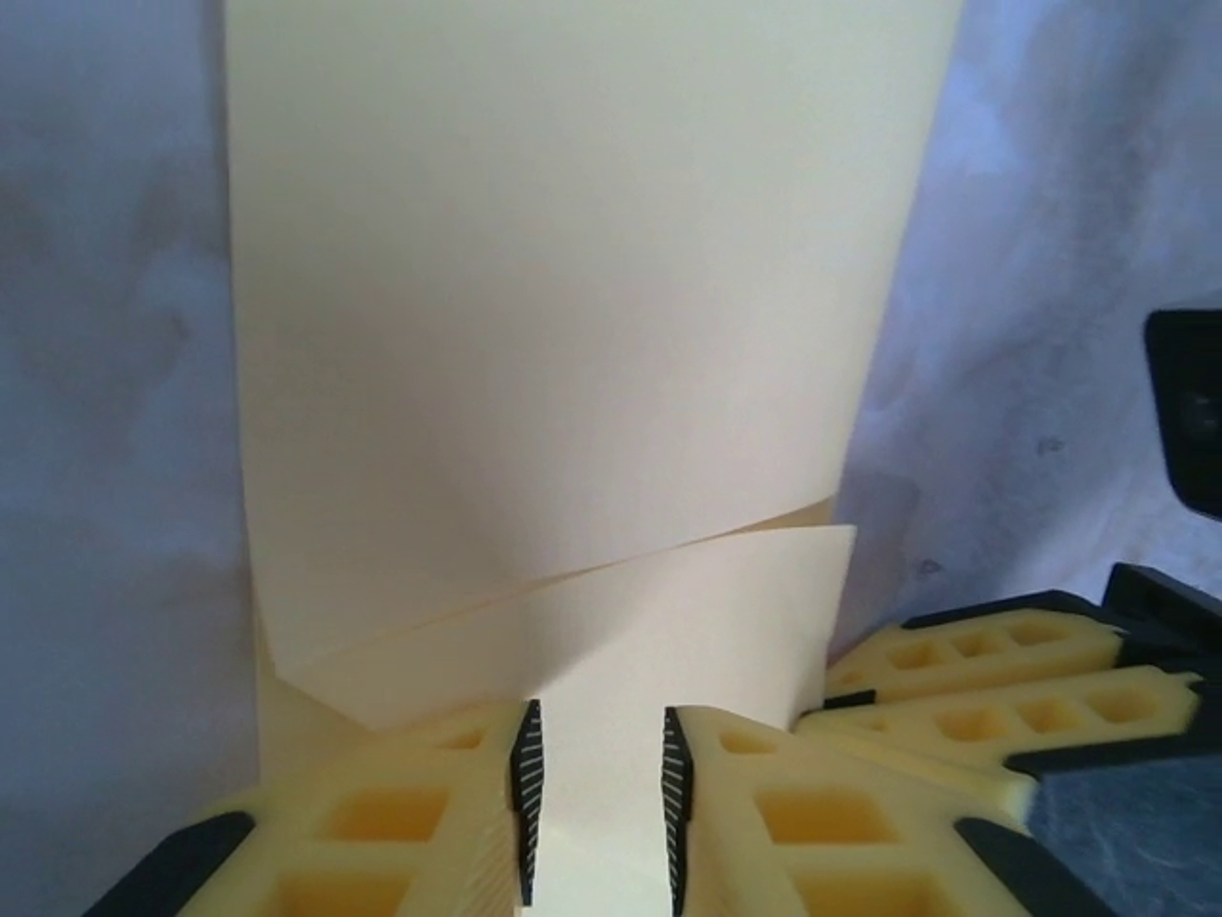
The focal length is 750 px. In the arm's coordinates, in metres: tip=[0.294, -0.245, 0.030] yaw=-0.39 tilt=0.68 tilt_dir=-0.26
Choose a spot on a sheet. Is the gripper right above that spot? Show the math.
Sheet: pixel (573, 325)
Spot straight below the gripper: (535, 678)
Gap right in the picture ~ 0.007 m
Gap up in the picture ~ 0.049 m
Picture right, in the arm's axes = (cos(yaw), sin(yaw)) = (cos(-0.39), sin(-0.39)) = (0.925, -0.380)
Picture up, in the arm's axes = (-sin(yaw), cos(yaw)) = (0.380, 0.925)
Move = gap right * picture right + gap up * picture up = 0.007 * (0.925, -0.380) + 0.049 * (0.380, 0.925) = (0.025, 0.043) m
Goal = tip + move = (0.294, -0.245) + (0.025, 0.043) = (0.319, -0.202) m
Length of the move = sqrt(0.025**2 + 0.043**2) = 0.050 m
Lined up (within 0.02 m)? 0.050 >= 0.02, so no
